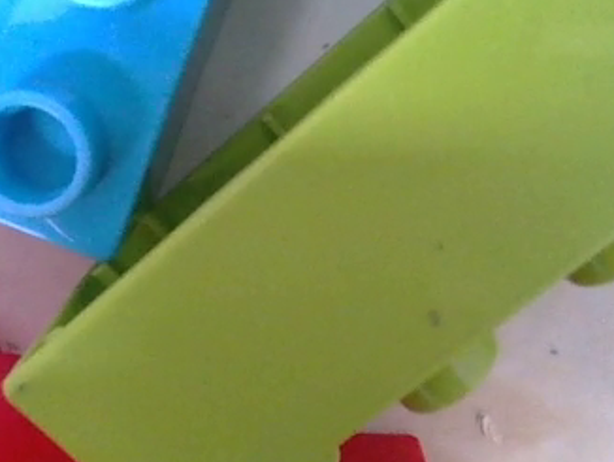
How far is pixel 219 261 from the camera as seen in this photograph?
0.164ft

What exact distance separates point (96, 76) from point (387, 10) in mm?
29

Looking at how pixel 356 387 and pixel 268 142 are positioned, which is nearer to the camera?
pixel 356 387

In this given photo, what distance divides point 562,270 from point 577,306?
34mm

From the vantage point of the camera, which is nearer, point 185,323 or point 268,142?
point 185,323

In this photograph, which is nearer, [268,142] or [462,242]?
[462,242]

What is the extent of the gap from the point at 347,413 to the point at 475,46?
0.087 feet

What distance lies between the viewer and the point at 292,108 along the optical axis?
0.239ft

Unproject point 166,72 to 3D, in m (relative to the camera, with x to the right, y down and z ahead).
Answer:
(-0.011, -0.012, 0.058)

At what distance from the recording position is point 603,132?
0.161 feet

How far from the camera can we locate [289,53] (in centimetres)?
7.4

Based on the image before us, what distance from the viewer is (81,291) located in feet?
0.209

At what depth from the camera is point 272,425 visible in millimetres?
53

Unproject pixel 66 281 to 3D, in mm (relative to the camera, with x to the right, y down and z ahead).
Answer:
(-26, 6, 80)

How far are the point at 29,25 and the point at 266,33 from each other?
0.024m

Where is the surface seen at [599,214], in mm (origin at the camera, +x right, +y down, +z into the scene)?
(19, -1, 50)

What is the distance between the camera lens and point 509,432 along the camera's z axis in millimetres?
87

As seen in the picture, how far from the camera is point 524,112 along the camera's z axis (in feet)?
0.159

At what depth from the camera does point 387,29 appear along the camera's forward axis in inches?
2.80

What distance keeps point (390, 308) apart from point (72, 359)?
23 mm
